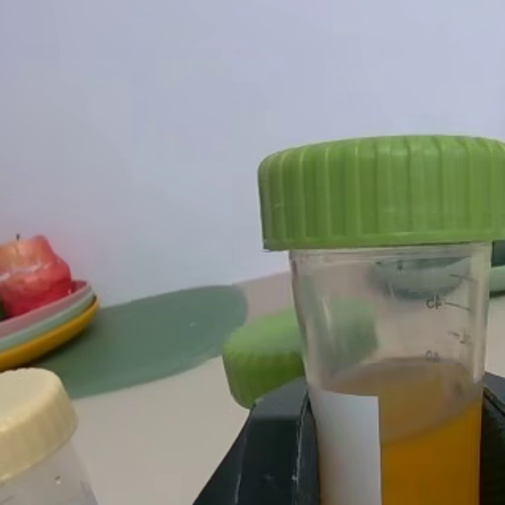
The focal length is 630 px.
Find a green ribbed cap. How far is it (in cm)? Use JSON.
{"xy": [404, 188], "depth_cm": 7.0}
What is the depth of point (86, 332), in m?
0.57
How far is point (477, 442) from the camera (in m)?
0.08
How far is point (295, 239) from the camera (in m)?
0.08
